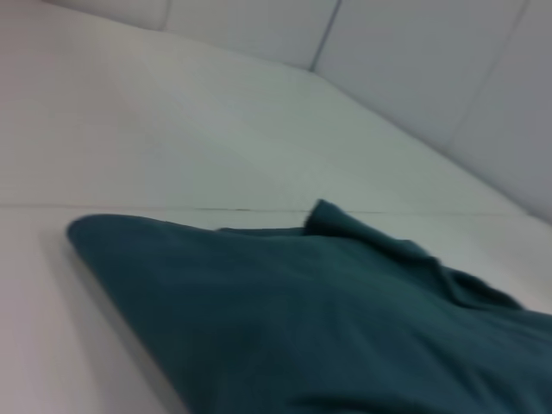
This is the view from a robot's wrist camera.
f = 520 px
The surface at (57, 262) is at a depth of 30.8 centimetres.
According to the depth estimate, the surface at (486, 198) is 81.7 centimetres from the camera.
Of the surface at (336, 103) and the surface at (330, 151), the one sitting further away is the surface at (336, 103).
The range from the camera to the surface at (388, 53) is 105.4 centimetres.
